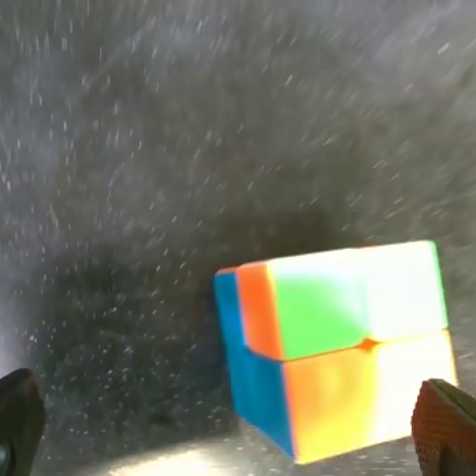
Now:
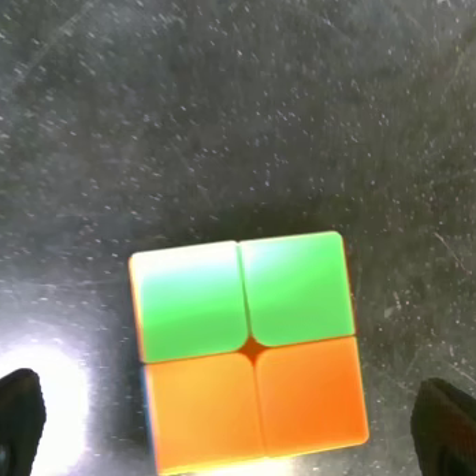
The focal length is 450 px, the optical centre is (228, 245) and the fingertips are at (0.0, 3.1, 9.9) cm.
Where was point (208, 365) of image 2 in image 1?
[333, 360]
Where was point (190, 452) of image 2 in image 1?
[325, 440]
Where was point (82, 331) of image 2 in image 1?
[152, 341]
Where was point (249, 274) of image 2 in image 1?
[367, 278]
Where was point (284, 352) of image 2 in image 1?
[391, 346]
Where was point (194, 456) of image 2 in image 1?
[328, 443]
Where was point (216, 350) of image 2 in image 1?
[340, 346]
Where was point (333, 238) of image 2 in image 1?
[425, 247]
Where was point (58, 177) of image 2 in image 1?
[125, 188]
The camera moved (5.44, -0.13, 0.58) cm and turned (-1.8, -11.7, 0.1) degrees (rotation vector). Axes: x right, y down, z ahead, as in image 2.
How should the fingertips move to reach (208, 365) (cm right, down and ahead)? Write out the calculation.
Same point in image 1: (333, 360)
Lens distortion: small
Without the rotation = (333, 360) rotated by (1.8, 11.7, -0.1) degrees = (435, 353)
Shift in x = 435 - 208 = 227 px
Pixels from centre = 435 - 228 = 207 px
Depth = (focal length * move right - pixels from centre * move ahead) / shift = (450 * 5.44 - 207 * 0.58) / 227 = (2448 - 120.06) / 227 = 2327.94 / 227 = 10.3 cm
Right of the camera = (x - centre x) * depth / focal length = (208 - 228) * 10.3 / 450 = -0.5 cm
Down from the camera = (y - centre y) * depth / focal length = (365 - 245) * 10.3 / 450 = 2.7 cm
Offset = (right, down, depth) - fingertips = (-0.5, 2.7, 10.3) - (0.0, 3.1, 9.9) = (-0.5, -0.4, 0.4) cm
If I closed now, would that point be between the fingertips? yes
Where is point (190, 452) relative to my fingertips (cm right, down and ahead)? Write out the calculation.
Same point in image 1: (325, 440)
Lens distortion: small
Without the rotation = (325, 440) rotated by (1.8, 11.7, -0.1) degrees = (425, 436)
Shift in x = 425 - 190 = 235 px
Pixels from centre = 425 - 228 = 197 px
Depth = (focal length * move right - pixels from centre * move ahead) / shift = (450 * 5.44 - 197 * 0.58) / 235 = (2448 - 114.26) / 235 = 2333.74 / 235 = 9.9 cm
Right of the camera = (x - centre x) * depth / focal length = (190 - 228) * 9.9 / 450 = -0.8 cm
Down from the camera = (y - centre y) * depth / focal length = (452 - 245) * 9.9 / 450 = 4.6 cm
Offset = (right, down, depth) - fingertips = (-0.8, 4.6, 9.9) - (0.0, 3.1, 9.9) = (-0.8, 1.5, 0.0) cm
If I closed now, would that point be between the fingertips? maybe
